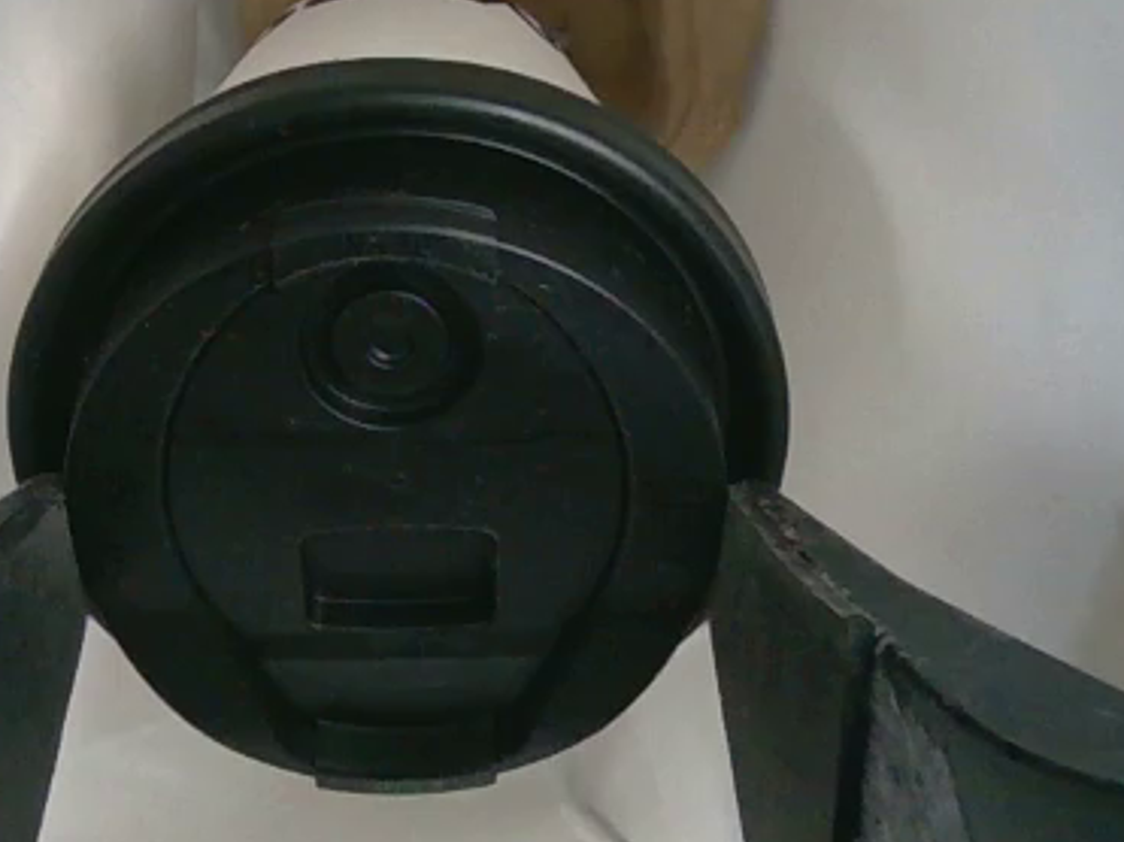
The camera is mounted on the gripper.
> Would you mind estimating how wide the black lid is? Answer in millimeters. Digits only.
75
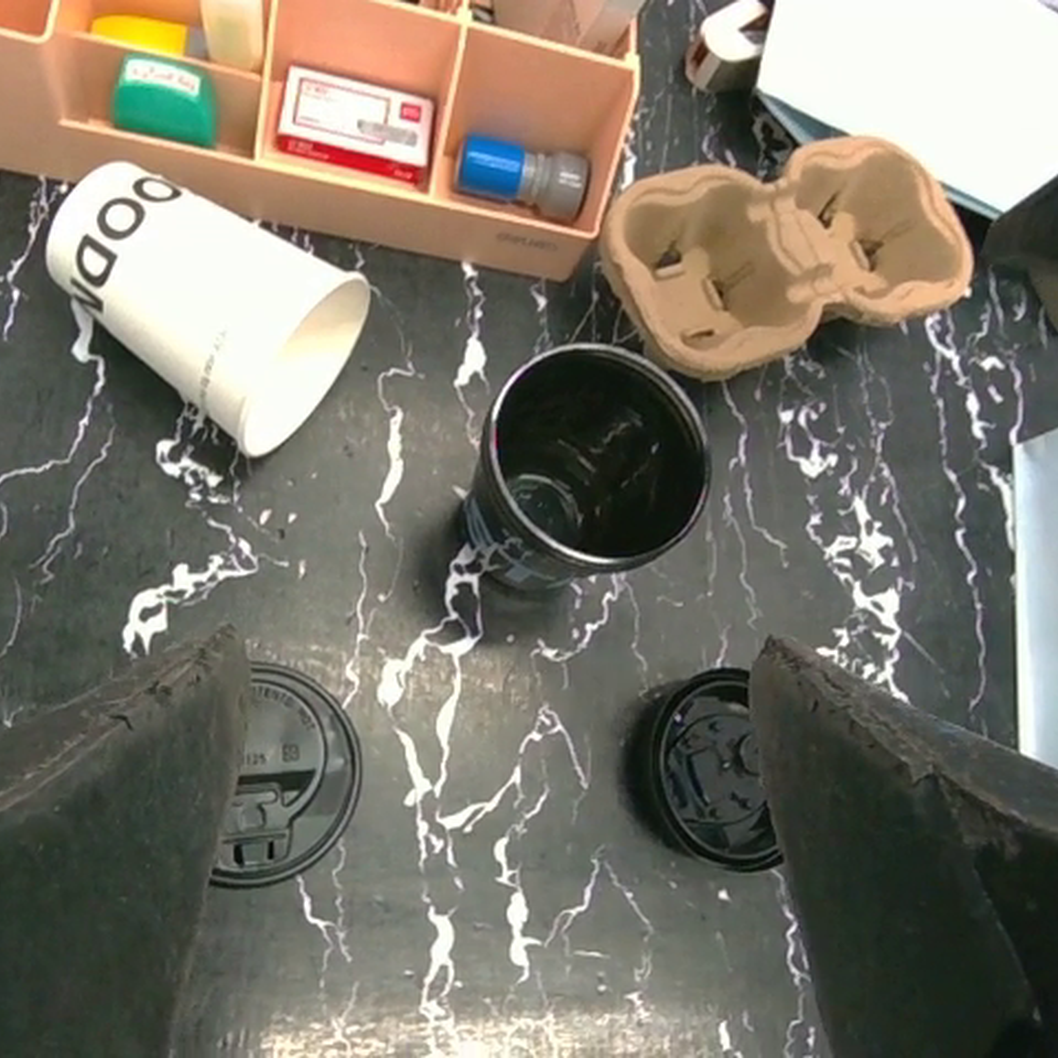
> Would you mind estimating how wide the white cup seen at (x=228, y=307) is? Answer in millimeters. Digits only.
70
